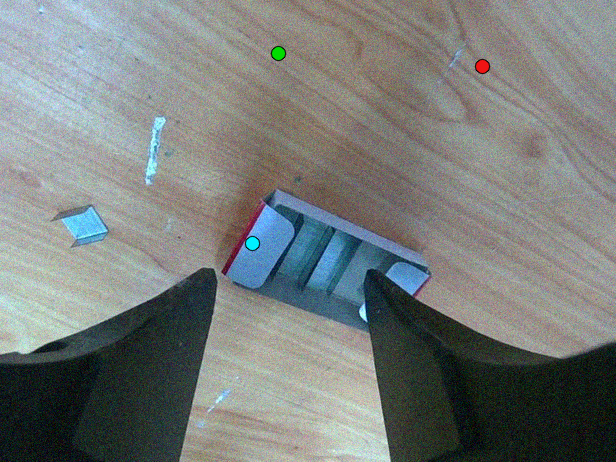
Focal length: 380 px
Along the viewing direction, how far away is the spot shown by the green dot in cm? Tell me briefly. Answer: Roughly 11.4 cm.
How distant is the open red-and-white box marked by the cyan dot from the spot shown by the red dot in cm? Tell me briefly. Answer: approx 9.6 cm
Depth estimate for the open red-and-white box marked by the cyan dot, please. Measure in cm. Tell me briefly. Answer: The open red-and-white box marked by the cyan dot sits about 13.4 cm away.
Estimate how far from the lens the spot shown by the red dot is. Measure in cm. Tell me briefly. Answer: The camera is 11.9 cm from the spot shown by the red dot.
